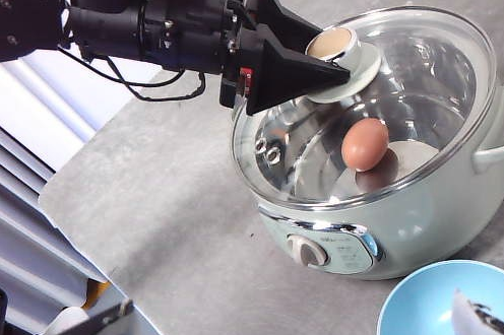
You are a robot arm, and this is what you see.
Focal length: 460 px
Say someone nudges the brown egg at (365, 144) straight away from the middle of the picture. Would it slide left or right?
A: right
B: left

A: right

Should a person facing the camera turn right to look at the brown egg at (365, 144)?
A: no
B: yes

A: no

